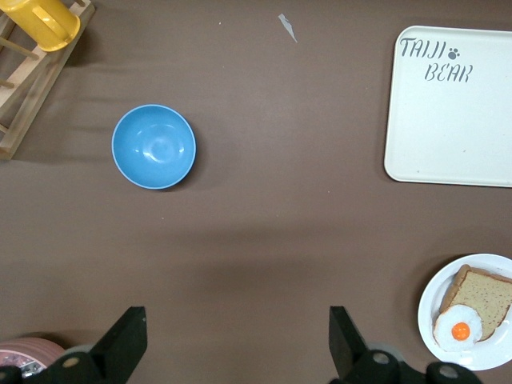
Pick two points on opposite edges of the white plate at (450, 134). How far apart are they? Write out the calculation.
Real size ~ 26.7 cm
Endpoints: (447, 183), (455, 28)
Size in the image = sqrt((455 - 447)**2 + (183 - 28)**2) = 155 px
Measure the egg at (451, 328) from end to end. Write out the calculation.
Real size ~ 8.0 cm
Endpoints: (434, 328), (482, 328)
Size in the image = 482 - 434 = 48 px
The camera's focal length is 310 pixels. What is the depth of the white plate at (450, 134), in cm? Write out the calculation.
Depth = focal length * real size / size in the image = 310 * 26.7 / 155 = 53.4 cm
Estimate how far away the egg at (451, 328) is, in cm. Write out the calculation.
Depth = focal length * real size / size in the image = 310 * 8.0 / 48 = 51.7 cm
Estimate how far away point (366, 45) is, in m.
0.54
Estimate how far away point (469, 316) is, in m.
0.55
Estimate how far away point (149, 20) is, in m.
0.53
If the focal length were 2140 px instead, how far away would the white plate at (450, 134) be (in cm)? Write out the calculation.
Depth = focal length * real size / size in the image = 2140 * 26.7 / 155 = 368.6 cm
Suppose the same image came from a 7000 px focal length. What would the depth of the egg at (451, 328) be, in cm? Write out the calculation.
Depth = focal length * real size / size in the image = 7000 * 8.0 / 48 = 1166.7 cm
